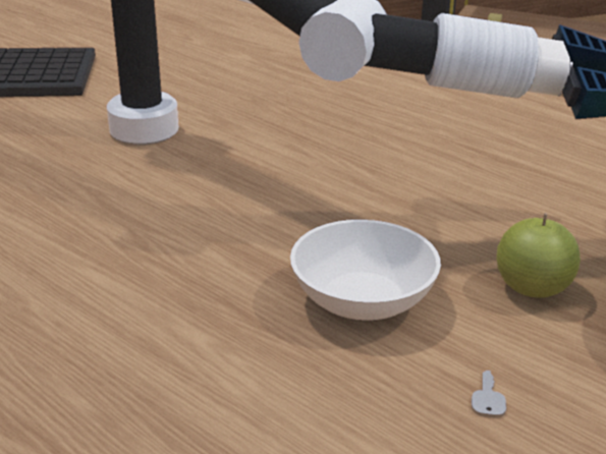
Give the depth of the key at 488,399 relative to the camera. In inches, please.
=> 22.1 in
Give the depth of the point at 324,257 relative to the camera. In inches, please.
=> 26.8 in
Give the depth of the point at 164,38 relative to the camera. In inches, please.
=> 46.4 in
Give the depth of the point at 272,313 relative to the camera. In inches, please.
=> 25.4 in
